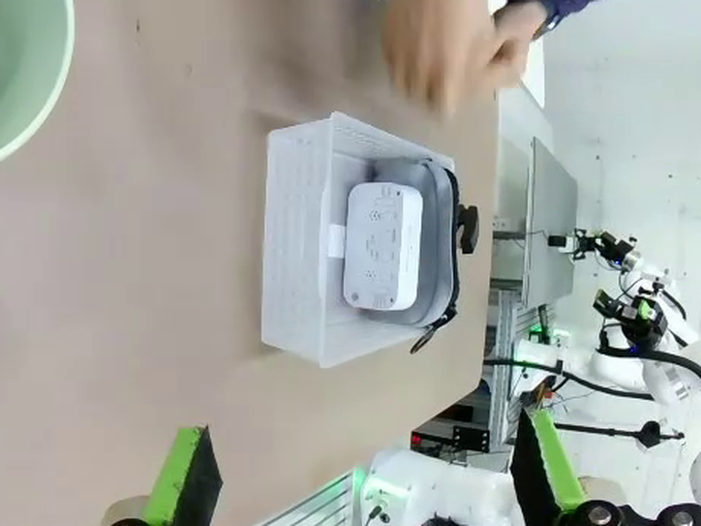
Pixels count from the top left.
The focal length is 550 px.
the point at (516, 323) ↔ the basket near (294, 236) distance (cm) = 181.7
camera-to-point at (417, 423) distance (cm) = 84.7
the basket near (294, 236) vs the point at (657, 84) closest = basket near (294, 236)
